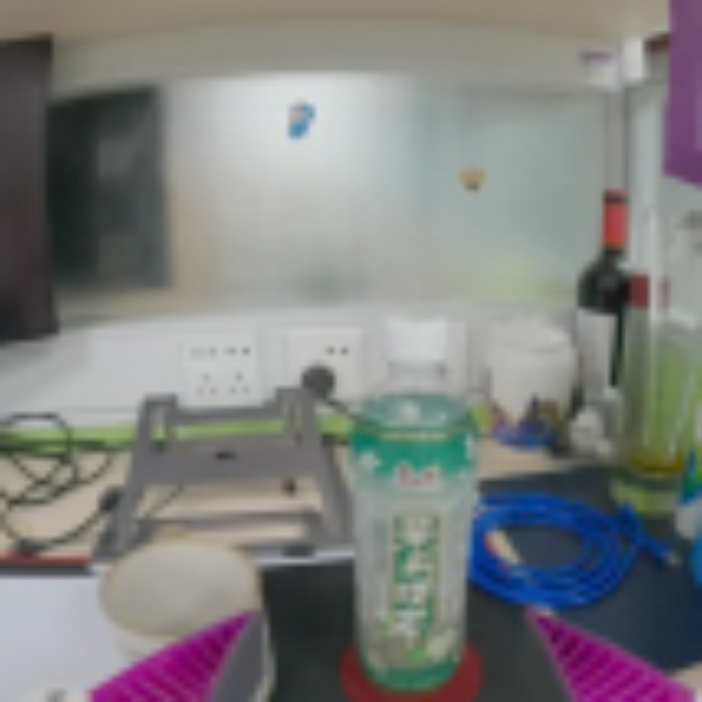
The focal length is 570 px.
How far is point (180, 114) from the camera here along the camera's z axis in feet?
1.863

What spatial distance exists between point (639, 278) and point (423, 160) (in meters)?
0.267

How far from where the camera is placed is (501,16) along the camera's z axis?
51.1cm

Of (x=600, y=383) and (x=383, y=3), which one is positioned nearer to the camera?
(x=383, y=3)

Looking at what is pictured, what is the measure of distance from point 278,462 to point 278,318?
179 mm

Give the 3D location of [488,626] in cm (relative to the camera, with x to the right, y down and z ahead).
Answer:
(9.1, 18.3, 34.5)

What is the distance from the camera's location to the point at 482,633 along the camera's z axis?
33.9cm

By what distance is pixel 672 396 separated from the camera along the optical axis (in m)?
0.478

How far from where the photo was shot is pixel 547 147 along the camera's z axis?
2.045 feet

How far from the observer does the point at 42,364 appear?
59.5 cm

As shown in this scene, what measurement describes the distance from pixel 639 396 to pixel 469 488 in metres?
0.339

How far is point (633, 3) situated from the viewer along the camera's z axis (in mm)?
412

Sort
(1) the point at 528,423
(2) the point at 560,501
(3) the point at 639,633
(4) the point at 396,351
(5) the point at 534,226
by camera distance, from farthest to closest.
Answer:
(5) the point at 534,226, (1) the point at 528,423, (2) the point at 560,501, (3) the point at 639,633, (4) the point at 396,351

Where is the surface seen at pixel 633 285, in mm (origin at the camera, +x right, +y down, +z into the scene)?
(292, -73, 546)

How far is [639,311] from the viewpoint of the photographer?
532 millimetres

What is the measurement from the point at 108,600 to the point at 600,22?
660mm

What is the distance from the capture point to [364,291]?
0.651 m

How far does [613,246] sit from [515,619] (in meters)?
0.419

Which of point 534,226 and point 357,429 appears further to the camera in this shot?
point 534,226

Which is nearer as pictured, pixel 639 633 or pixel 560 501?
pixel 639 633

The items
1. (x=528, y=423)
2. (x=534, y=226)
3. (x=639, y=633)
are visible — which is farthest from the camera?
(x=534, y=226)

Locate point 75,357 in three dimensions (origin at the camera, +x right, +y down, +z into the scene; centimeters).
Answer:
(-31.2, 0.3, 59.8)

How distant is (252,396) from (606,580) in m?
0.410
